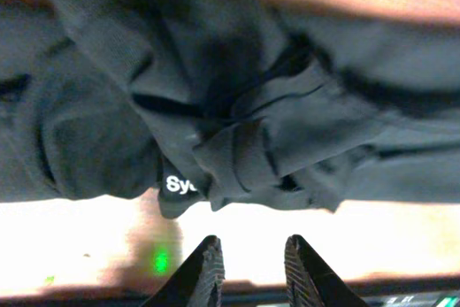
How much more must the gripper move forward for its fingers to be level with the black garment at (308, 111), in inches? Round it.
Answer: Approx. 4 inches.
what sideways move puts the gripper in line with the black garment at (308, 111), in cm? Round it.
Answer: Right by 4 centimeters.
